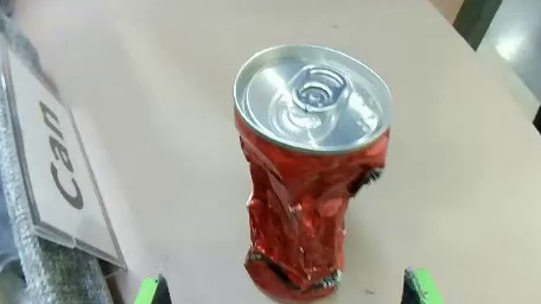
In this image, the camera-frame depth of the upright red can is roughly 0.124 metres.
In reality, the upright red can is 0.047 metres wide.
